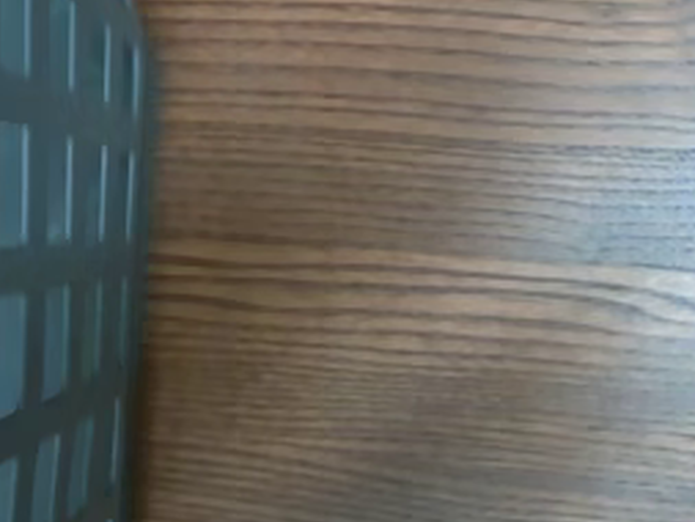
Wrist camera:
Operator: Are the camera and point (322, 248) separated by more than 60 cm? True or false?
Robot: False.
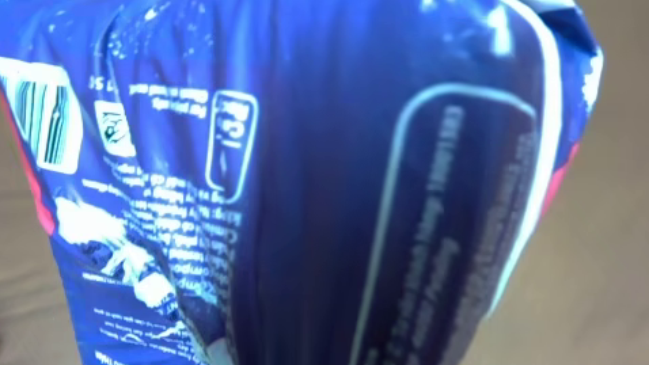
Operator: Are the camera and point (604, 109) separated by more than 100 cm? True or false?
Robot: False.
